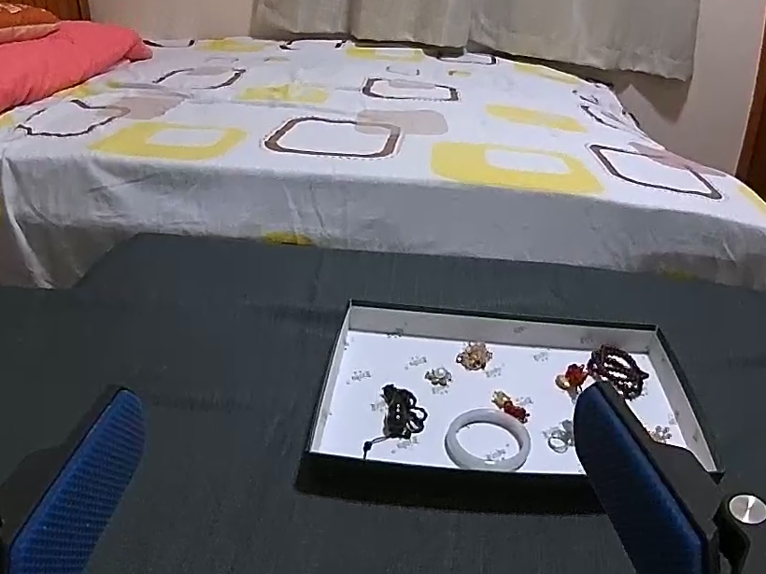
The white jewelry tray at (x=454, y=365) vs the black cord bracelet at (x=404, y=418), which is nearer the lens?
the black cord bracelet
